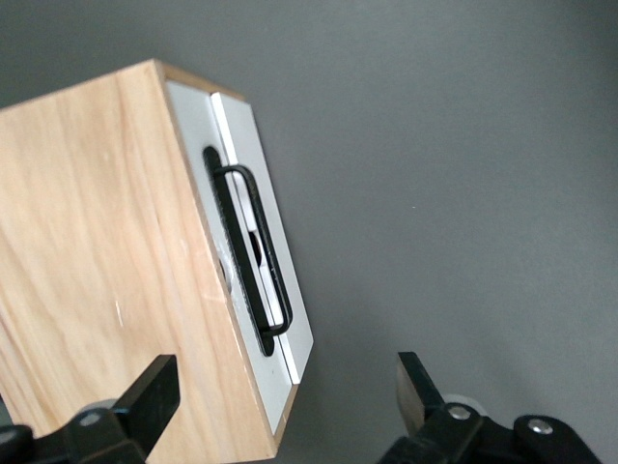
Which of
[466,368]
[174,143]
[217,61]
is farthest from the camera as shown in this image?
[466,368]

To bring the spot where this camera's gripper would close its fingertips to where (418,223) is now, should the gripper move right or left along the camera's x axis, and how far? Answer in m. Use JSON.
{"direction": "right", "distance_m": 0.146}

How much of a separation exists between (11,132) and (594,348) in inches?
26.44

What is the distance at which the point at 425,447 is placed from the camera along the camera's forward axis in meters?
0.084

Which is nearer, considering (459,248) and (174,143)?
(174,143)

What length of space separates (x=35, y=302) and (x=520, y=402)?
58.6 cm

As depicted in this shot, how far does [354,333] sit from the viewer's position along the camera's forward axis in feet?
1.710

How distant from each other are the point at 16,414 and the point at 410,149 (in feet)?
1.663

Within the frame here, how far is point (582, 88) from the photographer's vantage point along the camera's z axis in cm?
41.8

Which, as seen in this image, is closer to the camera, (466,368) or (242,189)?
(242,189)

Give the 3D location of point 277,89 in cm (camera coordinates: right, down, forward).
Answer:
(-4.3, -18.4, 46.9)

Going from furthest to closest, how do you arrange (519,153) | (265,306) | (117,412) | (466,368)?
(466,368) → (519,153) → (265,306) → (117,412)

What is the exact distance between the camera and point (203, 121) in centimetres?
34.0

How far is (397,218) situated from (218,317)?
0.877 ft

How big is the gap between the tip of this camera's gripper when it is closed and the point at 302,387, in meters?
0.419

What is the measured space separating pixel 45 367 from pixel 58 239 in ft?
0.427

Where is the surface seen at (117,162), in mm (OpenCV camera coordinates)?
(-154, -58, 295)

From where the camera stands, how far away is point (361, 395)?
54.1cm

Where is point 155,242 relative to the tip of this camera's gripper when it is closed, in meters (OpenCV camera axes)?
(-0.117, -0.057, 0.140)

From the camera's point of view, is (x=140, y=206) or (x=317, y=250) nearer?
(x=140, y=206)

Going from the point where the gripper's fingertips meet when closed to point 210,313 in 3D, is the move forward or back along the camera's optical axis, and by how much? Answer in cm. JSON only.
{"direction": "forward", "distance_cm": 14.7}

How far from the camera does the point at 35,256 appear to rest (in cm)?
32.5

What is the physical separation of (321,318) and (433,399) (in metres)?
0.415

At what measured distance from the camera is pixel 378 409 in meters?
0.542

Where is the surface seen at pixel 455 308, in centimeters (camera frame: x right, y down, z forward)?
(18.9, 9.6, 49.2)

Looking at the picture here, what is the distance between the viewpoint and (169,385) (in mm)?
143

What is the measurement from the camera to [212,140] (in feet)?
1.161
